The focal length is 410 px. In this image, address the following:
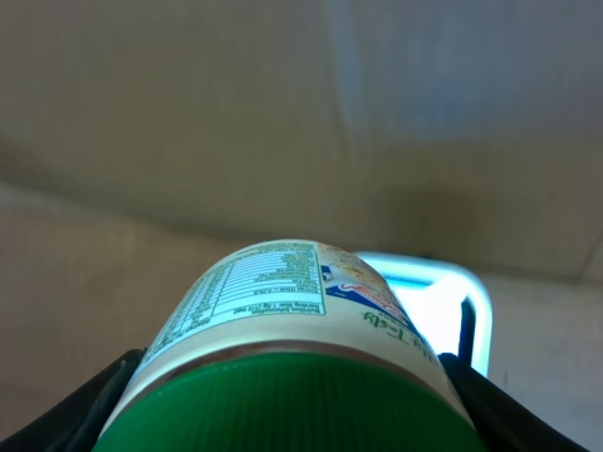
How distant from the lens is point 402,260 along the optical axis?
0.976 feet

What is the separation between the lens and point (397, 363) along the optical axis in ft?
0.222

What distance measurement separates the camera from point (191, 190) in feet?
1.068

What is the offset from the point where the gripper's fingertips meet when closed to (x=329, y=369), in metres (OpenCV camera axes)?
(0.005, -0.013, -0.033)

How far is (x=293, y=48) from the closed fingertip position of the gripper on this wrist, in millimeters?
154

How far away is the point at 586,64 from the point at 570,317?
179mm

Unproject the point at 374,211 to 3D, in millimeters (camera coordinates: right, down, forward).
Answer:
(49, -10, 276)

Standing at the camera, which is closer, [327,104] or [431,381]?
[431,381]

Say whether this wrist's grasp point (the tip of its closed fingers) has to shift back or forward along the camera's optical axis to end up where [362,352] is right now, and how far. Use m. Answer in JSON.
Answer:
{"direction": "back", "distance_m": 0.028}

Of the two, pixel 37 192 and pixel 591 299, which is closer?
pixel 591 299

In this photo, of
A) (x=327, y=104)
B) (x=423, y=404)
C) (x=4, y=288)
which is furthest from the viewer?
(x=4, y=288)

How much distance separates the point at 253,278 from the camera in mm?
88

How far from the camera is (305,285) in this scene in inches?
3.28

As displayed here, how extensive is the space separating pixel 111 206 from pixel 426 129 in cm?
31.9

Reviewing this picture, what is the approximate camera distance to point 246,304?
0.255ft

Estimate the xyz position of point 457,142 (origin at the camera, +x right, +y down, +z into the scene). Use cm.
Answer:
(7.9, -4.2, 20.7)

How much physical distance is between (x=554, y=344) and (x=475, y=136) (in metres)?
0.156

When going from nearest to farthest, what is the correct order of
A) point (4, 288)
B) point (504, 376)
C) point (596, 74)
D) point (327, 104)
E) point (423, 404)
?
1. point (423, 404)
2. point (596, 74)
3. point (327, 104)
4. point (504, 376)
5. point (4, 288)

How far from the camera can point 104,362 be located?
340mm

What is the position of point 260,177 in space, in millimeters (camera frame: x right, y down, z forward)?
(-29, -34, 284)

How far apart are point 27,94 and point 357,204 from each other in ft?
0.821

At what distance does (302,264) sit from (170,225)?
319 mm

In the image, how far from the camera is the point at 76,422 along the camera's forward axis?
0.204ft

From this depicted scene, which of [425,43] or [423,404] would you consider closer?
[423,404]

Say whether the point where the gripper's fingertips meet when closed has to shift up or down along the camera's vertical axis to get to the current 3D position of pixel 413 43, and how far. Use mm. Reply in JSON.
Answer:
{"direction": "up", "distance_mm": 112}

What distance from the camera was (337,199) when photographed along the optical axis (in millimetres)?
276

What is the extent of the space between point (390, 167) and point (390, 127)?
3.0cm
